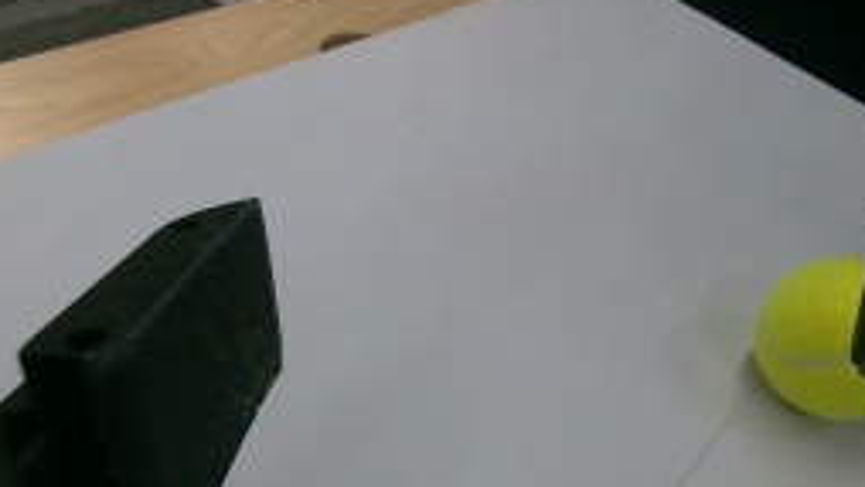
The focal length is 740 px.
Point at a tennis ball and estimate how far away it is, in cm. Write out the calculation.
Position in the image: (808, 311)
Edges: (806, 268), (821, 417)
Size in the image = sqrt((821 - 806)^2 + (417 - 268)^2) = 150 px
Physical size: about 6.0 cm
Depth = focal length * physical size / size in the image = 740 * 6.0 / 150 = 29.6 cm
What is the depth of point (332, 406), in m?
0.27
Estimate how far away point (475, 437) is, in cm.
27.3
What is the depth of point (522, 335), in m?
0.31
